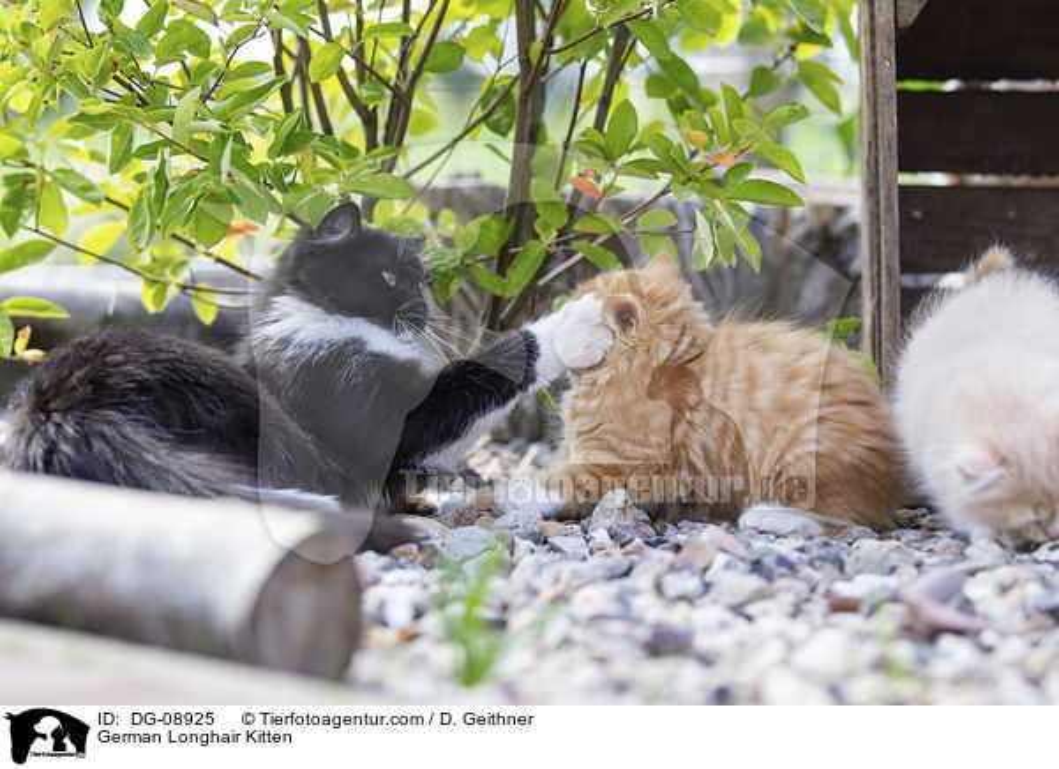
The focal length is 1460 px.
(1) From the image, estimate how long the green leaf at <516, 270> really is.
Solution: In the real world, the longest dimension of the green leaf at <516, 270> is about 0.042 m.
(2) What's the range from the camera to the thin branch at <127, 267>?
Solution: The z-distance from the camera to the thin branch at <127, 267> is 0.979 m.
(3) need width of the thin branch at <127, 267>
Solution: The thin branch at <127, 267> measures 0.004 m across.
